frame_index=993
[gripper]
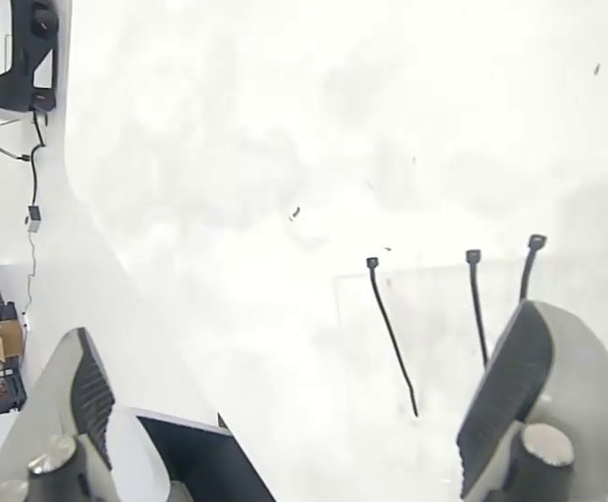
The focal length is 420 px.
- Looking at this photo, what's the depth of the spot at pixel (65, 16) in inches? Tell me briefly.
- Roughly 93.6 inches.
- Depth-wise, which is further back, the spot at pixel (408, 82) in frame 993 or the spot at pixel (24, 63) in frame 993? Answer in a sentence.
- I think the spot at pixel (24, 63) in frame 993.
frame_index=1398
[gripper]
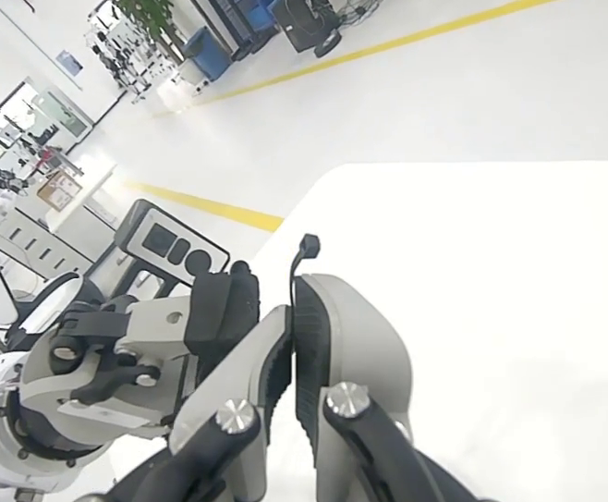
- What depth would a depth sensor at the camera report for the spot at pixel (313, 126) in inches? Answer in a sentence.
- It's 106.4 inches away.
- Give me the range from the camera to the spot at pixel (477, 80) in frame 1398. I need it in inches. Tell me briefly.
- Roughly 76.5 inches.
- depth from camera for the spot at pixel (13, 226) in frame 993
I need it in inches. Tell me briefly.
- Roughly 141.9 inches.
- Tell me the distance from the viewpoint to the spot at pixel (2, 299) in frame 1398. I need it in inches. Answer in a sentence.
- It's about 100.8 inches away.
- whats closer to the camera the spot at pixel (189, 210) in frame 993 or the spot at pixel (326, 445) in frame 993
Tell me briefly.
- The spot at pixel (326, 445) in frame 993.
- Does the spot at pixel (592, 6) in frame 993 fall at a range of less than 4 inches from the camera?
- no
